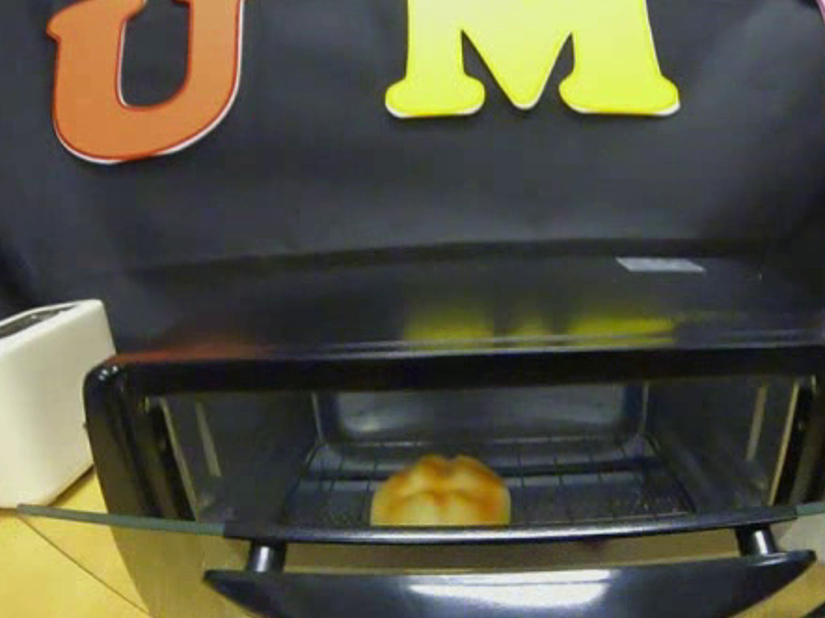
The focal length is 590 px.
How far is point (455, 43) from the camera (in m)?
0.56
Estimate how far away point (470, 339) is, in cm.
19.7
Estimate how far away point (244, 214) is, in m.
0.61
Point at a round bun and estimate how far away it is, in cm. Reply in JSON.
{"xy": [442, 490], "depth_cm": 26.8}
